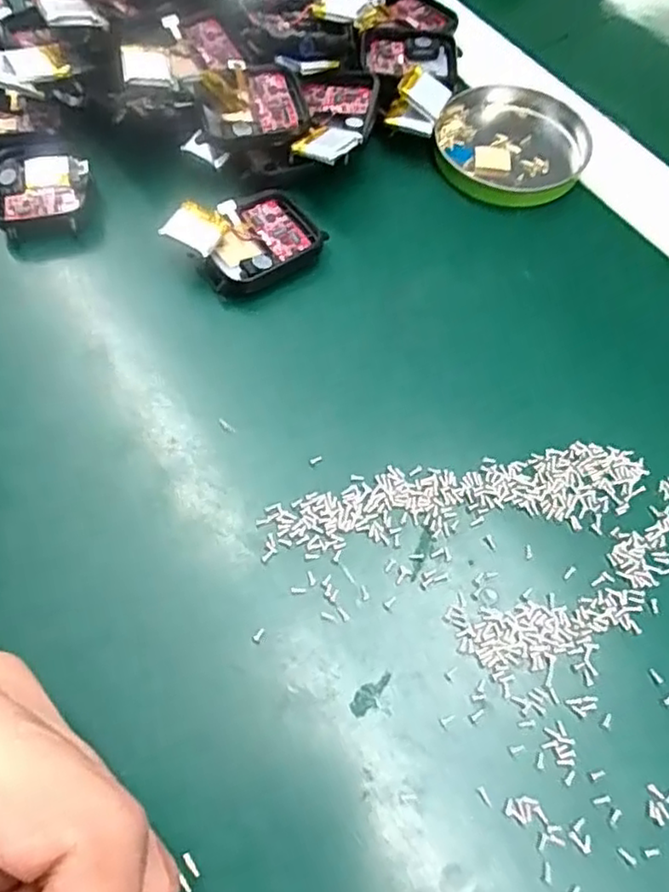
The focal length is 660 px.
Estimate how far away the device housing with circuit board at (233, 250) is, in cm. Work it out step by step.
Endpoints: (188, 201), (272, 287)
Actual size ≈ 4.6 cm
Size in pixels = √((272 − 188)² + (287 − 201)²) = 120 px
Depth = focal length × actual size ÷ size in pixels = 660 × 4.6 ÷ 120 = 25.3 cm
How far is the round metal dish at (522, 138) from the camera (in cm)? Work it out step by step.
Endpoints: (433, 146), (592, 146)
Actual size ≈ 7.0 cm
Size in pixels = 592 − 433 = 159 px
Depth = focal length × actual size ÷ size in pixels = 660 × 7.0 ÷ 159 = 29.1 cm
